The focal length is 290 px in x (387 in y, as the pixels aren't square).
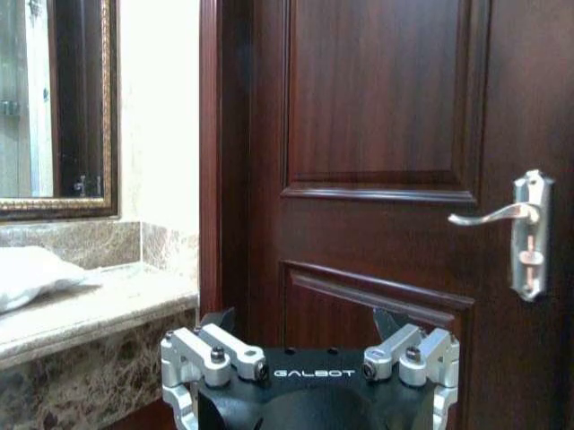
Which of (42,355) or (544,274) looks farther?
(42,355)

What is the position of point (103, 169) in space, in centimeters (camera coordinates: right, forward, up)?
(-60.0, 94.0, 11.7)

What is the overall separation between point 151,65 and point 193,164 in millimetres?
388

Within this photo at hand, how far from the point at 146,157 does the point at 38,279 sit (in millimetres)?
465

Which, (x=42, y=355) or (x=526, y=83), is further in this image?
(x=42, y=355)

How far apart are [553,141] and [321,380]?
1.666 feet

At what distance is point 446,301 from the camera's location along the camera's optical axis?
53.3 centimetres

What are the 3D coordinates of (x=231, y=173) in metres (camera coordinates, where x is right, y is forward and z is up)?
(-0.156, 0.799, 0.092)

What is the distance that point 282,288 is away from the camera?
30.84 inches

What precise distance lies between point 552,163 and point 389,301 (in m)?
0.314

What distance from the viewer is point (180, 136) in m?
0.907

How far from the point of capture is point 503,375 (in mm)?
480

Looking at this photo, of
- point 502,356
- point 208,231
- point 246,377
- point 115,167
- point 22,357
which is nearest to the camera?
point 246,377

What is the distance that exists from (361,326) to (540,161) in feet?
1.275

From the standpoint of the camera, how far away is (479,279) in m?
0.497

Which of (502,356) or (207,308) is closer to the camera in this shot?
(502,356)

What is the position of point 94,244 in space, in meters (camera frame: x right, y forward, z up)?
(-0.629, 0.939, -0.064)

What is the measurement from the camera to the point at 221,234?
786 mm

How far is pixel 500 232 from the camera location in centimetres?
47.4

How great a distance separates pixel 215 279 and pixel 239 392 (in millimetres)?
698

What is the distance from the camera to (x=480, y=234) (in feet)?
1.621

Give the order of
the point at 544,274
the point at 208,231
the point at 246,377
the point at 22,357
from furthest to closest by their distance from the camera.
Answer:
the point at 208,231
the point at 22,357
the point at 544,274
the point at 246,377

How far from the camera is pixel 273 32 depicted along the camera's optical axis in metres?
0.781
